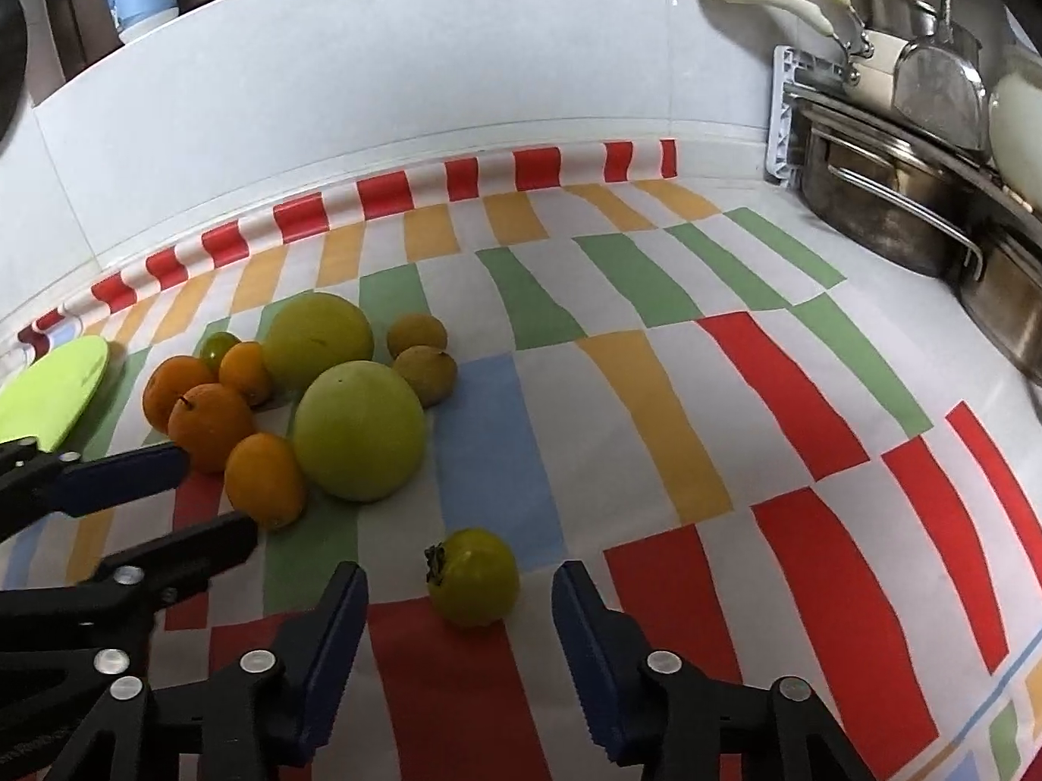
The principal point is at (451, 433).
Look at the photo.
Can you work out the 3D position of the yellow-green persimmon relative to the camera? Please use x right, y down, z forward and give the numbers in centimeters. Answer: (0.4, 3.5, 12.3)
